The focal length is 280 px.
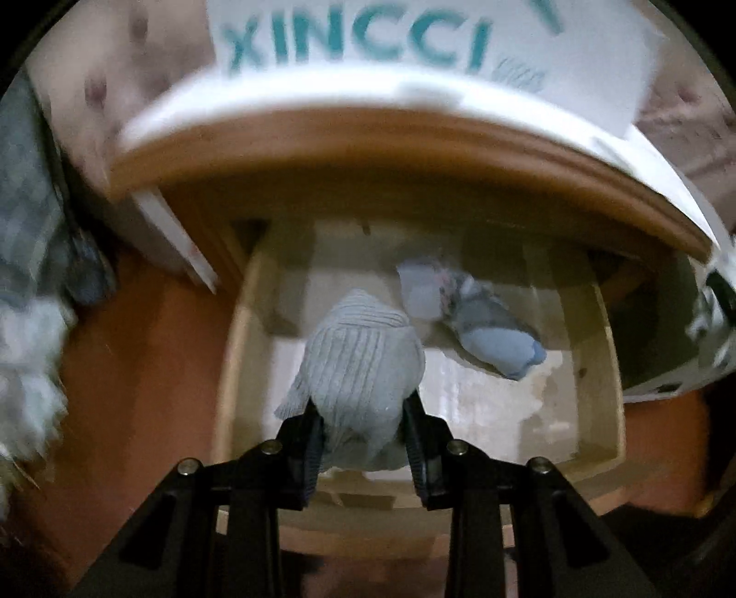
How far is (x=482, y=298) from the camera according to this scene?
24.7 cm

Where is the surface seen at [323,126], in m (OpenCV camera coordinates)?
(-0.015, -0.071, 0.087)

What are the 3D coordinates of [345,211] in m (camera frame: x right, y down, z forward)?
(-0.012, -0.066, 0.167)

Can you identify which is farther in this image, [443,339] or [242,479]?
[443,339]

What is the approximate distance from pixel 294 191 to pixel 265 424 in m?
0.20

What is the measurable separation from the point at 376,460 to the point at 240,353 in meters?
0.15

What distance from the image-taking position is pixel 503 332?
0.750 feet

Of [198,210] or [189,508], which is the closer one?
[189,508]

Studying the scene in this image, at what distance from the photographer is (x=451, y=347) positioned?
0.27 m

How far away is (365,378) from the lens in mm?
102

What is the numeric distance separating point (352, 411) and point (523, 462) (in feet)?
0.76

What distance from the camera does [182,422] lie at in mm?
499

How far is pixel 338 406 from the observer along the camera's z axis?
0.10 m

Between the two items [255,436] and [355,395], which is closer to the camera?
[355,395]

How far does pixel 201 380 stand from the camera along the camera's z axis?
0.54 metres

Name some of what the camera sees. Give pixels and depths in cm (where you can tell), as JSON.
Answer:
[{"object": "orange floor", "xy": [138, 368], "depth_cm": 54.2}, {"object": "rolled grey ribbed underwear", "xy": [364, 364], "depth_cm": 10.3}, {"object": "open wooden drawer", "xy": [612, 368]}]

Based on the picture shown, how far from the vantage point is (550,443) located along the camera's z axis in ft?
0.74

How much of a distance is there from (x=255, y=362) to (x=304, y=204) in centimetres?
14.6
